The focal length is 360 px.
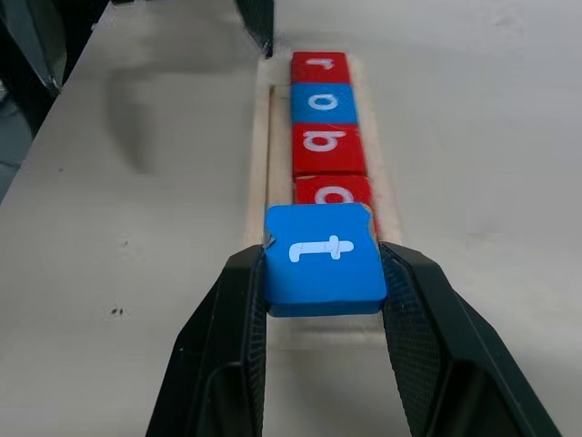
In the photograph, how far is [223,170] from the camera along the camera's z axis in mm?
164

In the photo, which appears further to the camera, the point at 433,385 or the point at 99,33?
the point at 99,33

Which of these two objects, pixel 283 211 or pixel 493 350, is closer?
pixel 493 350

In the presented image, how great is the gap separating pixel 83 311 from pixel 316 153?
0.109 m

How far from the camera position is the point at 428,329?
64 mm

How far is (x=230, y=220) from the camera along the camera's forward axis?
0.148 metres

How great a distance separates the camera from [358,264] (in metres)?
0.090

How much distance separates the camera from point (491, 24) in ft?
0.852

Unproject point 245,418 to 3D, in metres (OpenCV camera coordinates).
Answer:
(-0.007, 0.036, 0.064)

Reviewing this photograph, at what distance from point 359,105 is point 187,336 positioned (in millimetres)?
154

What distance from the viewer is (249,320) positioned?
66mm

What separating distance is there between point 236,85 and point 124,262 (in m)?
0.117

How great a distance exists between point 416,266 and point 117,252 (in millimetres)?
111

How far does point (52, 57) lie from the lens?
0.402ft

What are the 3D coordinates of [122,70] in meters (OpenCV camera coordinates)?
(-0.097, -0.086, 0.210)

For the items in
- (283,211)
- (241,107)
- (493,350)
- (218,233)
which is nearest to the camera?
(493,350)

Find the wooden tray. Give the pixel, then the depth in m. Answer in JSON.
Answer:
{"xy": [259, 164], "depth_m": 0.160}

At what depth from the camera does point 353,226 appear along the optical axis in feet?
0.321
